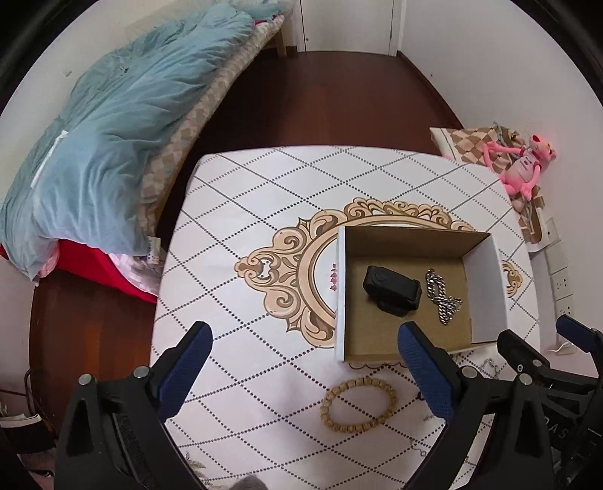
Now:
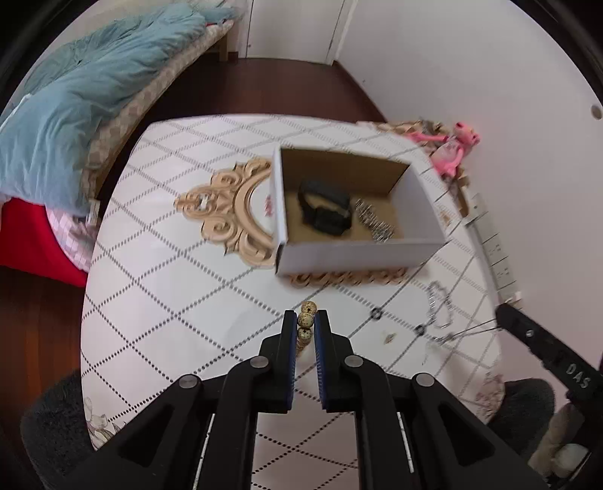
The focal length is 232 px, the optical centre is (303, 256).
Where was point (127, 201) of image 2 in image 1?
[186, 258]
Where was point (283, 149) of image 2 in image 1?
[347, 228]
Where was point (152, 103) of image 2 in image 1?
[207, 120]
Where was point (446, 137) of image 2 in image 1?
[522, 150]
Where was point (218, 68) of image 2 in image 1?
[278, 64]
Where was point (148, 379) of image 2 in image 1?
[212, 427]
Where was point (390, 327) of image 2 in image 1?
hidden
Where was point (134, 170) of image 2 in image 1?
[191, 219]
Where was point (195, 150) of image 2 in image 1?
[255, 196]
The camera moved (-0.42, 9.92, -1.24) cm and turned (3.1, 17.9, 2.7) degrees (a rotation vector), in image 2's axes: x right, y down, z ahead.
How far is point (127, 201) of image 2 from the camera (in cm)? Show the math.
Match in image 1: (186, 258)
Lens distortion: too large to triangulate
Depth: about 23.7 cm
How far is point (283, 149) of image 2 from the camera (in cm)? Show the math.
Match in image 1: (347, 228)
Lens distortion: too large to triangulate
Depth: about 22.8 cm
